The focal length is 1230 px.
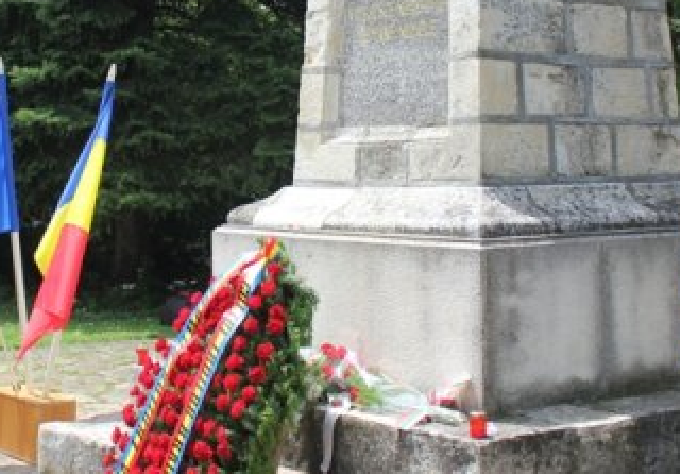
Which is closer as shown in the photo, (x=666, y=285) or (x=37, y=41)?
(x=666, y=285)

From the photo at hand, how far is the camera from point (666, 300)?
5.52 m

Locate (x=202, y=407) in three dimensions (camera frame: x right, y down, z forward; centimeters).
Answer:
(-51, 63, 461)

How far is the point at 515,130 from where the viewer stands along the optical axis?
5283mm

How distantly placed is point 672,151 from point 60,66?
9.01 metres

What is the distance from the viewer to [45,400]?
689 centimetres

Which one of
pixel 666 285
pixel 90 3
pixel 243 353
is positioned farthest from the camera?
pixel 90 3

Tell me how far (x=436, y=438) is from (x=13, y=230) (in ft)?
12.3

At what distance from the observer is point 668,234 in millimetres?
5514

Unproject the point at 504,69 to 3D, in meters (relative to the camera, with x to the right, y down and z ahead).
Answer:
(0.68, -0.71, 5.23)

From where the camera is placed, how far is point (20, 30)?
14.0 m

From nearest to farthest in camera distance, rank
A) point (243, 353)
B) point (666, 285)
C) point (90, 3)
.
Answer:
point (243, 353)
point (666, 285)
point (90, 3)

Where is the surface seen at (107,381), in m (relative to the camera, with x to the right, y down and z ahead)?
(-1.81, 1.12, 9.58)

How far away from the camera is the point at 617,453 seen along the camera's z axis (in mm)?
4910

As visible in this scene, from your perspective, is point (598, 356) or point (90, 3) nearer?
point (598, 356)

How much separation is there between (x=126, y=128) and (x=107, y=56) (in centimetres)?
87

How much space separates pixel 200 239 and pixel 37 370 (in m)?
6.34

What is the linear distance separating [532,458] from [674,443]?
0.79m

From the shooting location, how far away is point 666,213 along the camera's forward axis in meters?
5.62

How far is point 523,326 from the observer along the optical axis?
196 inches

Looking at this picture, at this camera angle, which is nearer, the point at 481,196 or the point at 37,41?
the point at 481,196

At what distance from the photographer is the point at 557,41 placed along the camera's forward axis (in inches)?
215

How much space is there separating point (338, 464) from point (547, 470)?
0.81 m
